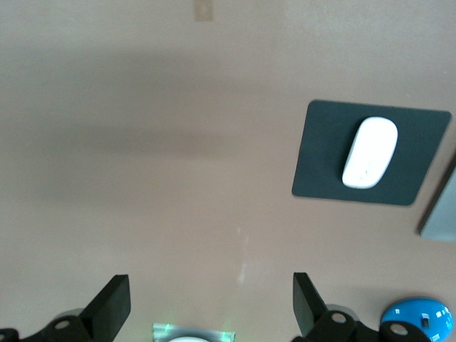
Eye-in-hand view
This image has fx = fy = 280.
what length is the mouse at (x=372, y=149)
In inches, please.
Approximately 4.4 inches.
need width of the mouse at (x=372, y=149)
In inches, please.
Approximately 2.4 inches.
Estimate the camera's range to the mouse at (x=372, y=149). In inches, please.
Approximately 15.6 inches.
